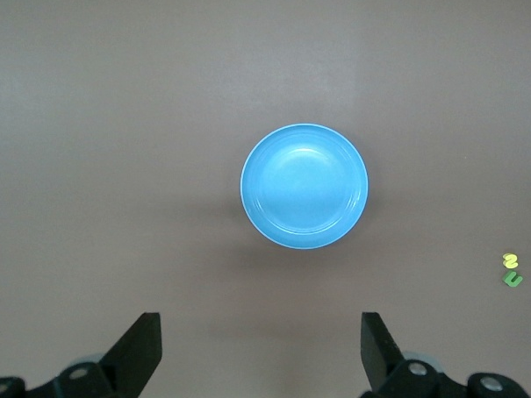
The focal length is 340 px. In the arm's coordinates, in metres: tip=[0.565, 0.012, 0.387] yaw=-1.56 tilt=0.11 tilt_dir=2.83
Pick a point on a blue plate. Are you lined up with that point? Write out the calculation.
Blue plate: pixel (303, 181)
Where the gripper would land: (285, 183)
Gap right in the image: about 0.027 m
Gap up in the image: about 0.003 m
Image right, in the arm's axes = (cos(yaw), sin(yaw)) = (cos(-1.56), sin(-1.56)) = (0.011, -1.000)
Image up, in the arm's axes = (-sin(yaw), cos(yaw)) = (1.000, 0.011)
Move = gap right * image right + gap up * image up = 0.027 * (0.011, -1.000) + 0.003 * (1.000, 0.011) = (0.003, -0.027) m
New position = tip + move = (0.565, 0.012) + (0.003, -0.027) = (0.568, -0.015) m
Length of the move = sqrt(0.003^2 + (-0.027)^2) = 0.027 m
Lined up (within 0.02 m)? 0.027 >= 0.02, so no
